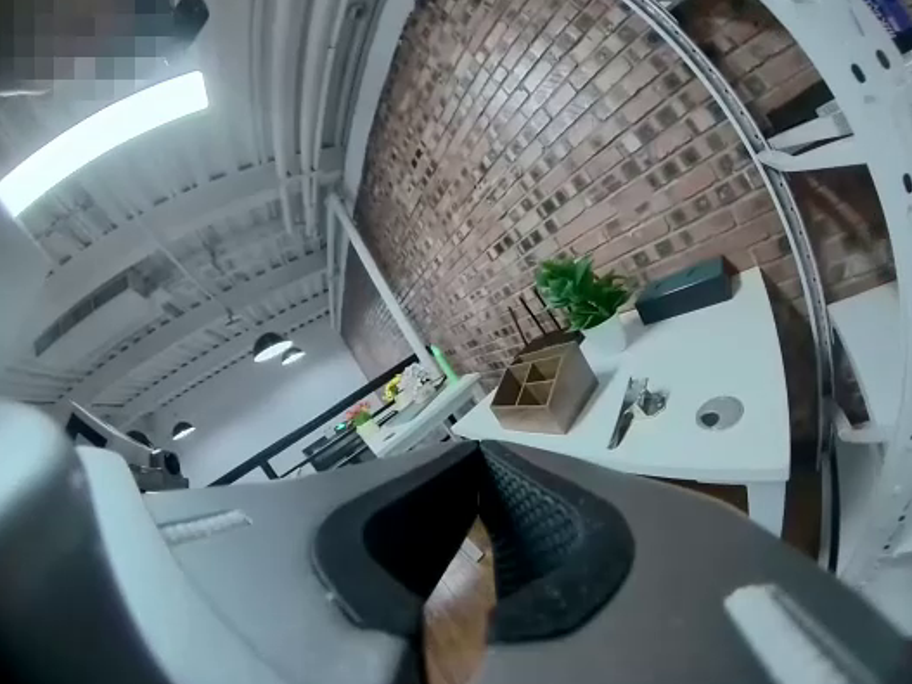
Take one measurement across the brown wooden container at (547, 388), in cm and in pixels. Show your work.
Real span: about 21.8 cm
Edges: (517, 429), (575, 343)
Span in pixels = sqrt((575 - 517)^2 + (429 - 343)^2) = 104 px
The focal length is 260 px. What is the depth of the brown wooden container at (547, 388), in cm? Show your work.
Depth = focal length * real span / span in pixels = 260 * 21.8 / 104 = 54.5 cm
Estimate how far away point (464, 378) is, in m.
1.300
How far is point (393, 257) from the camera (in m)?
1.893
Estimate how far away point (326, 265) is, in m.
3.252
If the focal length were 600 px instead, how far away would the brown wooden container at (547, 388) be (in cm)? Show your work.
Depth = focal length * real span / span in pixels = 600 * 21.8 / 104 = 125.8 cm
